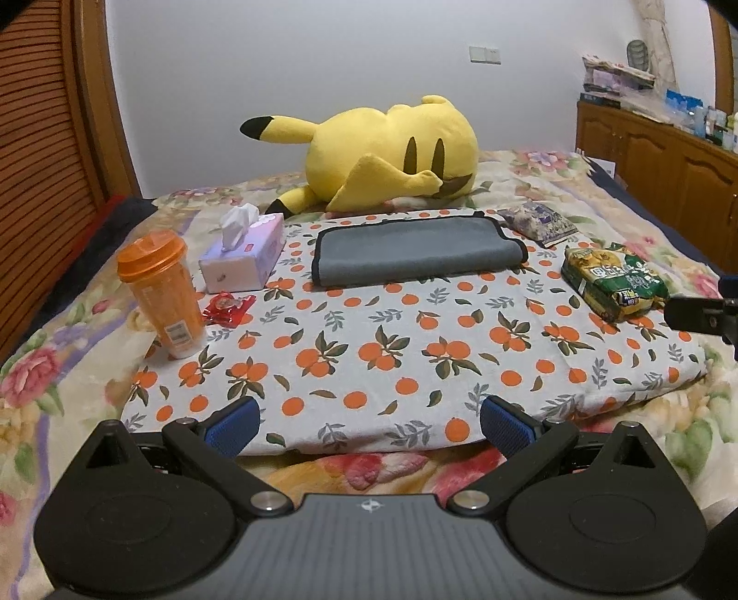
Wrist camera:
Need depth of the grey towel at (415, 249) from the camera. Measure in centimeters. It's 47.9 cm away.
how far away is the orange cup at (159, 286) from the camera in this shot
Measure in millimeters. That's 297 mm.
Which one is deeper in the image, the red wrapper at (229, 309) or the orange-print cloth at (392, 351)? The red wrapper is further away.
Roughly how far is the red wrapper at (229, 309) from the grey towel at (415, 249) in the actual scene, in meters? Close to 0.267 m.
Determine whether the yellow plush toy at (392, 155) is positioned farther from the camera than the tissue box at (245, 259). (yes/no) yes
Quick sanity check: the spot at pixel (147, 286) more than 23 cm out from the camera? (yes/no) yes
